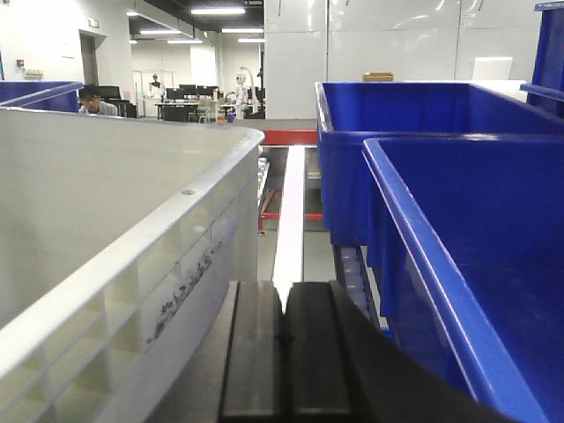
the spot at [46, 241] camera depth (millimetres) = 435
the spot at [317, 348] camera depth (millimetres) = 86
the spot at [450, 192] camera depth (millimetres) = 559
the spot at [328, 155] camera depth (millimetres) = 585
the spot at [180, 201] camera depth (millimetres) = 225
